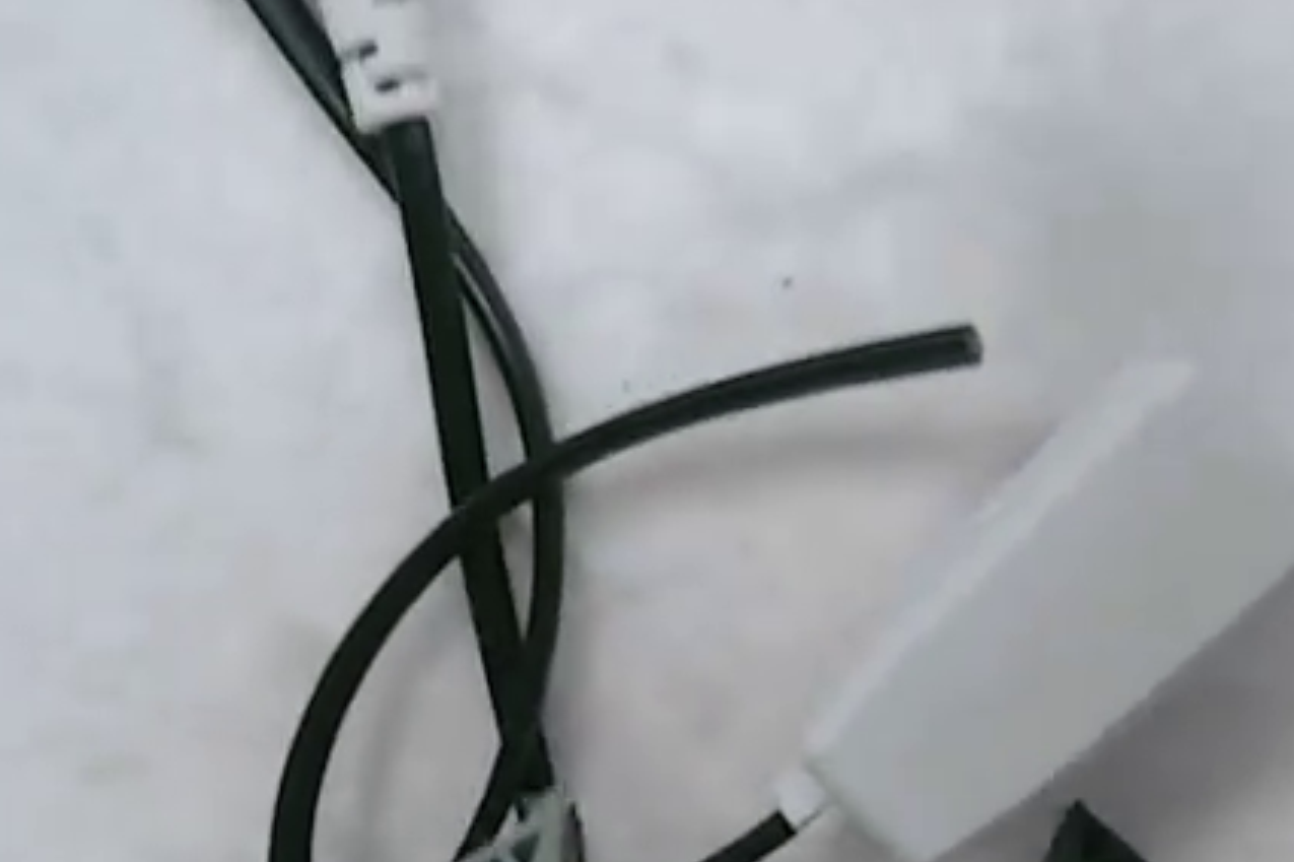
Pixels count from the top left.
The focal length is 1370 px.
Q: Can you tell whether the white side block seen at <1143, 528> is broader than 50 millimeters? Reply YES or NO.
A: NO
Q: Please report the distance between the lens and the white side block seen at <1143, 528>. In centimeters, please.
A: From where the picture was taken, the white side block seen at <1143, 528> is about 12.2 centimeters away.
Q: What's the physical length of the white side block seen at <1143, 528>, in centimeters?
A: At its longest, the white side block seen at <1143, 528> measures roughly 4.8 centimeters.
